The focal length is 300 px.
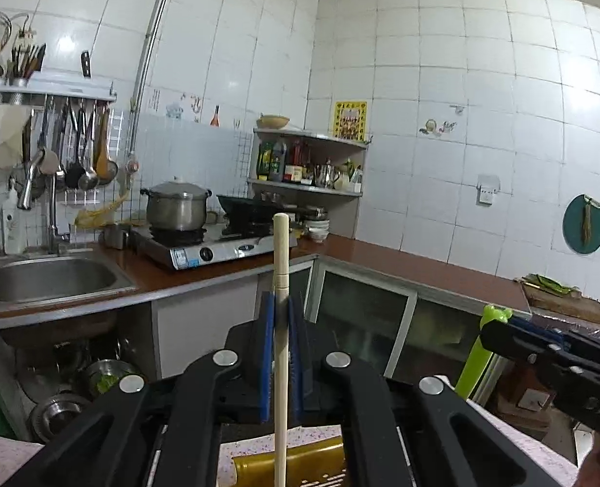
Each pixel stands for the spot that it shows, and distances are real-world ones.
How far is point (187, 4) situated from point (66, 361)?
1743 mm

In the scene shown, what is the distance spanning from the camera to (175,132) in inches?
51.07

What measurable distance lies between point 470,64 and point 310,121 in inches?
48.37

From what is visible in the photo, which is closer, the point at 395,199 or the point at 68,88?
the point at 68,88

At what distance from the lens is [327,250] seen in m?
1.614

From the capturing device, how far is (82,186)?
89.0 cm

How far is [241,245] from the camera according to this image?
116.9 centimetres

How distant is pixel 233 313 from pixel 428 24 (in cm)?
210.7

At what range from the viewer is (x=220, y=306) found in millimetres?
1131

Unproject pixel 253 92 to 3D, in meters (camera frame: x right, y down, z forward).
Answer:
(-0.273, -0.914, 1.647)

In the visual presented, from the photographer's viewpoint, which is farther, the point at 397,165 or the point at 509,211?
the point at 397,165

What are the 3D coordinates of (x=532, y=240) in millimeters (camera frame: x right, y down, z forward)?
(1346, 6, 1351)

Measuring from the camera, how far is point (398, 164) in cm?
177.3

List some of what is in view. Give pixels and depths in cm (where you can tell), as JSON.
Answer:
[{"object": "pale wooden chopstick", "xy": [281, 384]}, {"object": "green fork handle", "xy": [477, 355], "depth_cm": 14.9}, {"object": "steel sink", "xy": [48, 280], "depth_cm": 68.1}, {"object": "pot", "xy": [179, 210], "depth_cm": 102.0}]

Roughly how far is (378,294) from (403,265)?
24.8 centimetres

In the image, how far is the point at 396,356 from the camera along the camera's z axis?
132.6 cm

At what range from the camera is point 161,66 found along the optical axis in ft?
3.677

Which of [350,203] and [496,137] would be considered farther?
[350,203]
